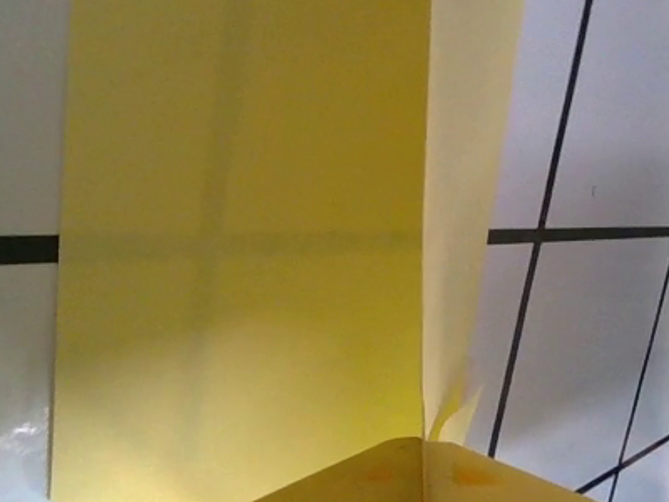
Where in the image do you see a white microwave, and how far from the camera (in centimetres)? Not in frame
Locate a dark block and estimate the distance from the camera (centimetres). No dark block in this image
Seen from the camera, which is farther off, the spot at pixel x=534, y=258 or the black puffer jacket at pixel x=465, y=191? Not found
Locate a yellow paper sheet and estimate the distance from the camera (centimetres). x=238, y=159, 10.8 cm
